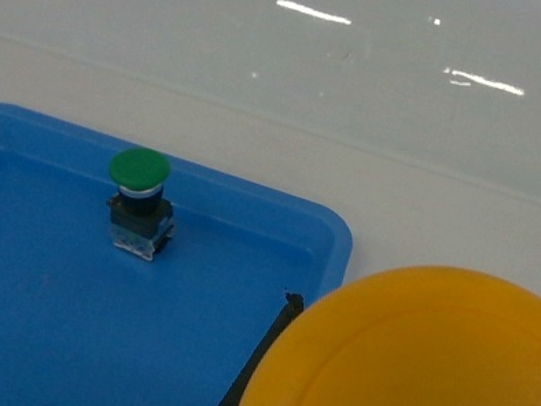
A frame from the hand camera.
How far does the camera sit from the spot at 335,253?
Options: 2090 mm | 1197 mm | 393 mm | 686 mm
393 mm
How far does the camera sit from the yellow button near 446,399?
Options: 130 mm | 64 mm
64 mm
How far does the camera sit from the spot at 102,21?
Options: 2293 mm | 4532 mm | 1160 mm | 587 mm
587 mm
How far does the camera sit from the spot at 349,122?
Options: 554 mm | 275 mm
554 mm
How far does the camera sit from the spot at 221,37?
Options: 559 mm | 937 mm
559 mm
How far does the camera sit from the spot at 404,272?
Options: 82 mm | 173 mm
82 mm
